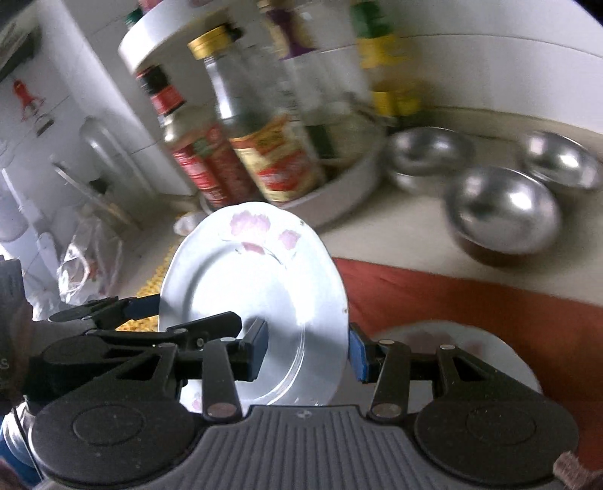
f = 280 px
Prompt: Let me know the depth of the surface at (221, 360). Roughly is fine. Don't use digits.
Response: eight centimetres

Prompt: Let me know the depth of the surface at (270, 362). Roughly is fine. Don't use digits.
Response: fourteen centimetres

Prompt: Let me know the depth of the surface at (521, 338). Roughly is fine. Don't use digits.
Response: seventeen centimetres

